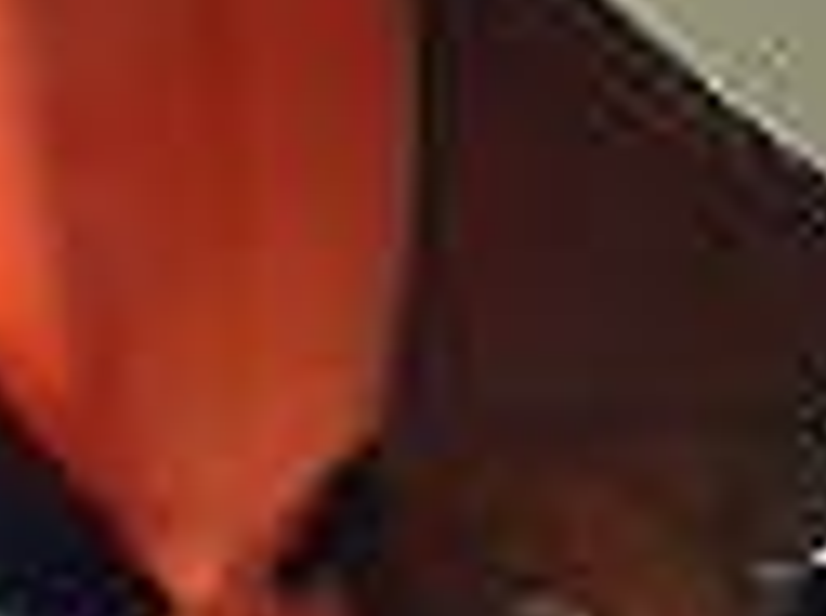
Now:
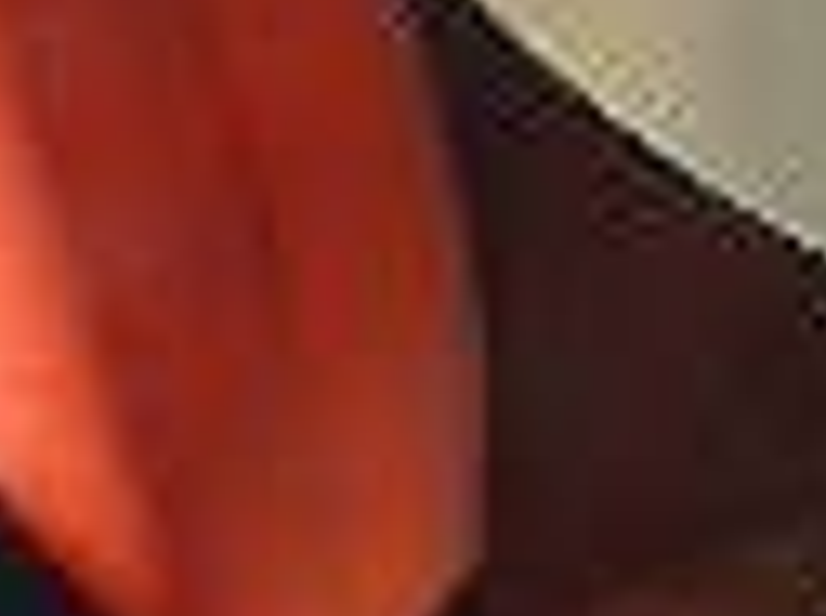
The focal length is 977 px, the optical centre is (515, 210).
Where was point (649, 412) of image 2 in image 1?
[568, 299]
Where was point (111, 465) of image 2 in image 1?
[41, 265]
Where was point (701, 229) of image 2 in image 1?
[663, 108]
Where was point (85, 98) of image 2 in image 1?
out of view
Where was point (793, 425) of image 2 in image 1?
[704, 332]
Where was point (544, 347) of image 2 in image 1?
[476, 221]
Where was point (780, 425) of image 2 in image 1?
[691, 330]
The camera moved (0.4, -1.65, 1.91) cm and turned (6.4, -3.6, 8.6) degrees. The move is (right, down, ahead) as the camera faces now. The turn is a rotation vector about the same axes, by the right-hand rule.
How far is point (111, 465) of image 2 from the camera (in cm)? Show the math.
Match in image 1: (41, 265)
Lens distortion: too large to triangulate
Depth: about 69.7 cm
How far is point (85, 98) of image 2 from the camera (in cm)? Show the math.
Match in image 1: out of view, so can't triangulate
Depth: about 68.7 cm
